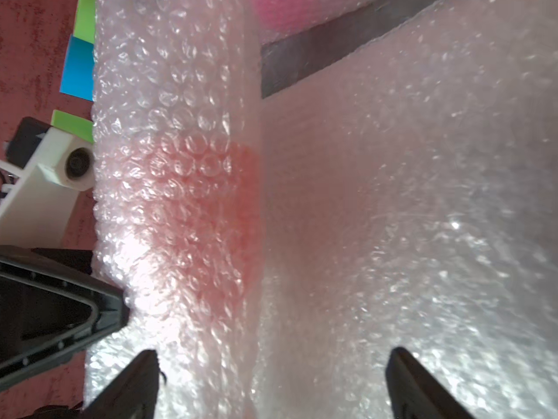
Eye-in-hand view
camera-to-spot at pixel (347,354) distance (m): 0.187
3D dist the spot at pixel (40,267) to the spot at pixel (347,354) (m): 0.176
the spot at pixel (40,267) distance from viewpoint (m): 0.140
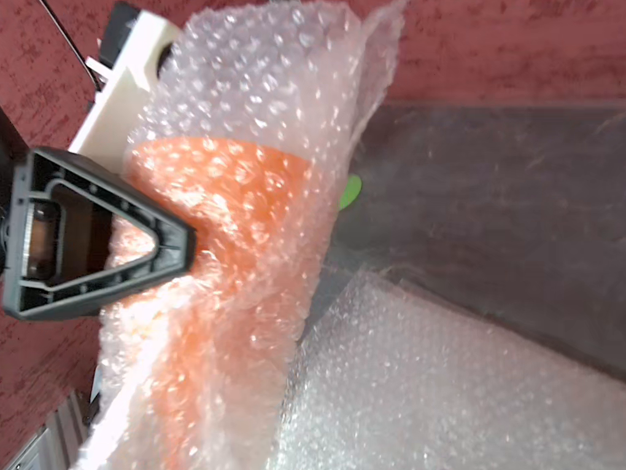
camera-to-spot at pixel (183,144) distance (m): 0.157
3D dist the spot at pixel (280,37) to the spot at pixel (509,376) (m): 0.304
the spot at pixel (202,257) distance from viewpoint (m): 0.144
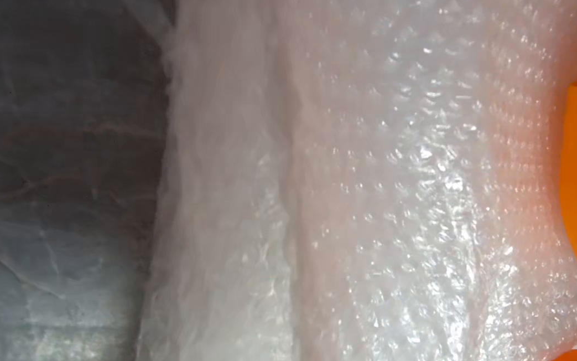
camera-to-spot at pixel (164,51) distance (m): 0.133
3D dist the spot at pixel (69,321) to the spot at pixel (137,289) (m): 0.023
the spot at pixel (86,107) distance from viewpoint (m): 0.127
